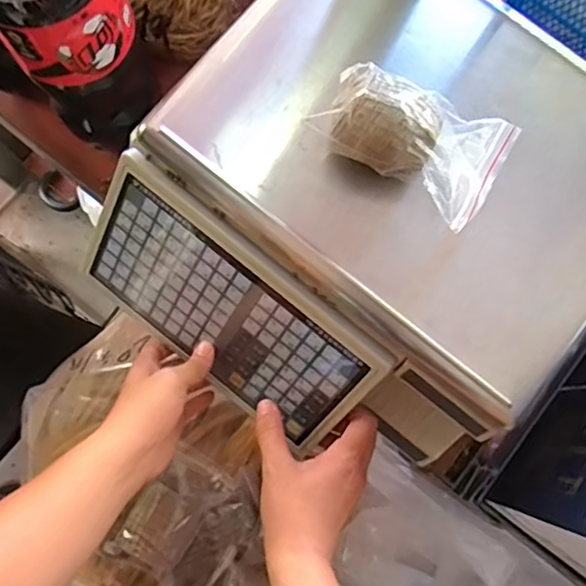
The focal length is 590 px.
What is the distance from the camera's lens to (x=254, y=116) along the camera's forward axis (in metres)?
0.460

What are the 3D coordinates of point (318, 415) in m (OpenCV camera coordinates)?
(0.021, 0.100, 0.487)

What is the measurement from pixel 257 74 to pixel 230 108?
0.033 meters

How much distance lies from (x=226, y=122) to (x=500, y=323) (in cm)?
25.4

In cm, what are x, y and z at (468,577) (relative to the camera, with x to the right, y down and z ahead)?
(20.5, 33.3, 69.1)

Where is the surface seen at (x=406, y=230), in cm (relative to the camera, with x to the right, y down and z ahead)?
(8.6, -4.8, 44.7)

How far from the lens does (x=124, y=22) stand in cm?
47.7

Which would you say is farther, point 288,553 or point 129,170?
point 129,170

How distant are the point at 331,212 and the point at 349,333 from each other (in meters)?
0.093

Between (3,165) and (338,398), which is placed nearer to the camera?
(338,398)

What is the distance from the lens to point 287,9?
452 millimetres

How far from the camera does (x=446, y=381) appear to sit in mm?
434

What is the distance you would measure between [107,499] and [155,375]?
0.095m

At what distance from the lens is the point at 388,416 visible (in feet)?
1.754

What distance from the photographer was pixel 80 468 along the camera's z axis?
39.4 cm

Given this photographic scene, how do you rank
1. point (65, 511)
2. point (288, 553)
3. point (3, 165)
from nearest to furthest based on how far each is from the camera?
point (65, 511) → point (288, 553) → point (3, 165)

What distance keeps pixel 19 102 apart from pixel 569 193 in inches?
21.31

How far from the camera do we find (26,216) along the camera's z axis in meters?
1.196

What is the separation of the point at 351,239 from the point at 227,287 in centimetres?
10.7

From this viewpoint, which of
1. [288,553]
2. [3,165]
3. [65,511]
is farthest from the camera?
[3,165]

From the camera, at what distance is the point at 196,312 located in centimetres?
49.7

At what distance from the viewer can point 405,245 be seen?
0.444 m

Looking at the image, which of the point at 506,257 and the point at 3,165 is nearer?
the point at 506,257
